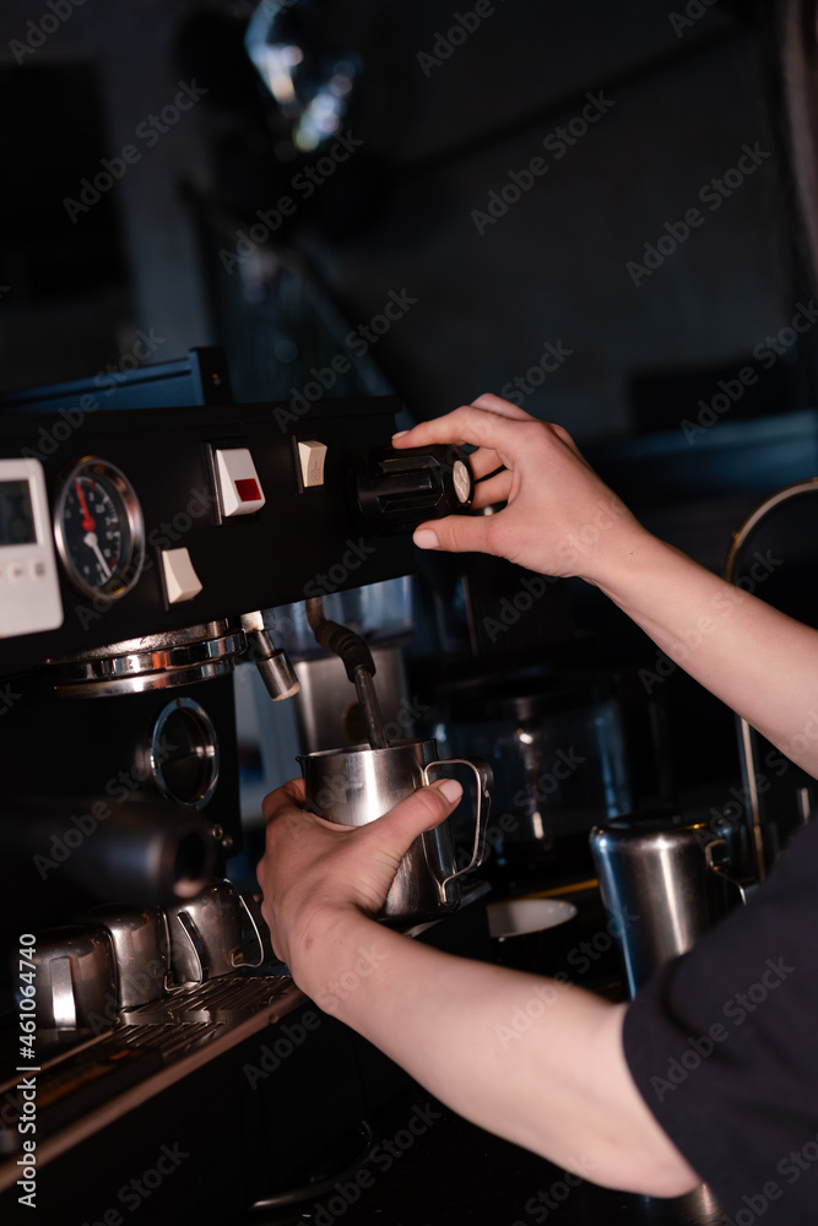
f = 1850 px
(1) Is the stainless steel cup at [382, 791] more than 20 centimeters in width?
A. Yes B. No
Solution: B
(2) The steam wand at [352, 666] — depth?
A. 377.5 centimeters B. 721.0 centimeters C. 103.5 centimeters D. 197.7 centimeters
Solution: C
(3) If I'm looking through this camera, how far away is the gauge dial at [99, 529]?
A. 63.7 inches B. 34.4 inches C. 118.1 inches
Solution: B
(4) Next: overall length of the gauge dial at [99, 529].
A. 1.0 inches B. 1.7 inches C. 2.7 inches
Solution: C
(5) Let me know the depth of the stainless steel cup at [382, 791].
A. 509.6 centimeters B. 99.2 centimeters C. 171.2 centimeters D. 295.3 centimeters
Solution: B
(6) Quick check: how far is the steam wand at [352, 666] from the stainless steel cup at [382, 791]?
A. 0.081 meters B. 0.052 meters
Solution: A
